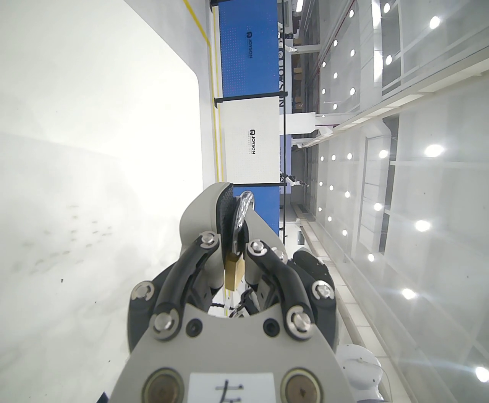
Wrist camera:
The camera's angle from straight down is 83 degrees.
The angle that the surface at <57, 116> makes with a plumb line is 90 degrees.
